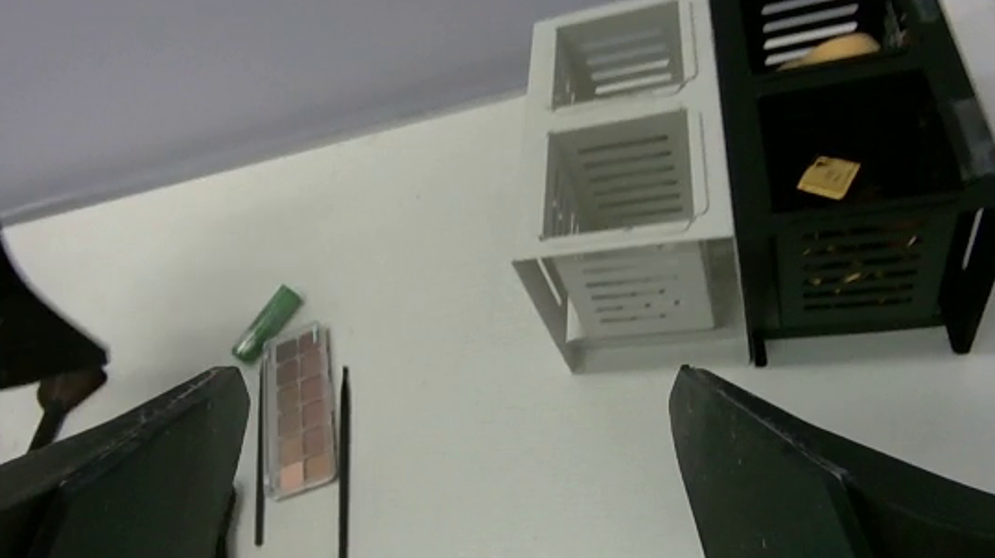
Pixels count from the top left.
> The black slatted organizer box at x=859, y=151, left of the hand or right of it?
right
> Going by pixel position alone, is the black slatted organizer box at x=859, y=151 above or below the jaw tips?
above
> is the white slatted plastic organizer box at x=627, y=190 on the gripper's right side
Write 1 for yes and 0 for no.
1
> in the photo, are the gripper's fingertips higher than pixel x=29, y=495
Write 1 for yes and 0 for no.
1
